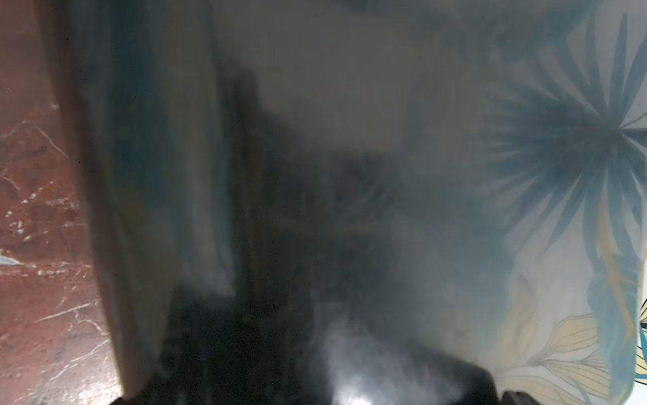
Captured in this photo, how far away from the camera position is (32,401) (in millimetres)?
197

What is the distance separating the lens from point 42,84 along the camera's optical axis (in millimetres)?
183

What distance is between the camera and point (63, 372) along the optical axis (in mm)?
203

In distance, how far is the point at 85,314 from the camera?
0.205 metres

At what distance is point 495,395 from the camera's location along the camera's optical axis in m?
0.109

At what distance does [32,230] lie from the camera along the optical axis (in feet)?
0.616

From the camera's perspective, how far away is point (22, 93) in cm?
17.9

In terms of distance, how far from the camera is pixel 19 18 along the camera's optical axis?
175 millimetres

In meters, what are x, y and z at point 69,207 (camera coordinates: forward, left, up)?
(0.196, 0.136, -0.003)

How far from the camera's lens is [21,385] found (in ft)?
0.634

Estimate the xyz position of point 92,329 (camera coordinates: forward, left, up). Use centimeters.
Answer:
(20.8, 13.2, -6.8)
